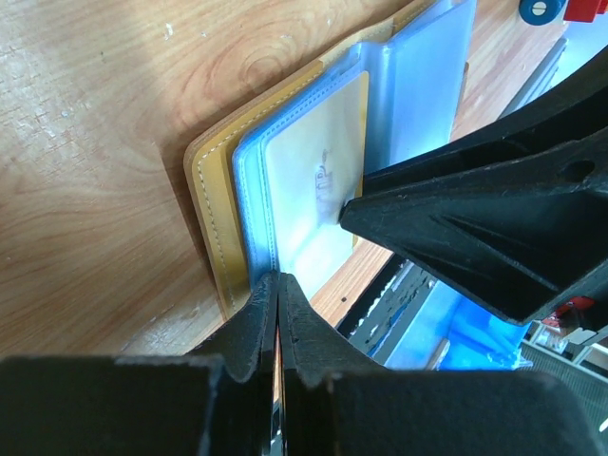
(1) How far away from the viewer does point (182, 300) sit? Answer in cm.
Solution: Approximately 12.2 cm
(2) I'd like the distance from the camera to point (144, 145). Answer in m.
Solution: Approximately 0.091 m
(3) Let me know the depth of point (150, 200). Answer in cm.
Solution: Approximately 9.8 cm
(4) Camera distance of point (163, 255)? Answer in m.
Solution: Approximately 0.109 m
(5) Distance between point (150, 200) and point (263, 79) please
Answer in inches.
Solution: Approximately 1.9 in
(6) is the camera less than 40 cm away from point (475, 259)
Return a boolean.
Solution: True
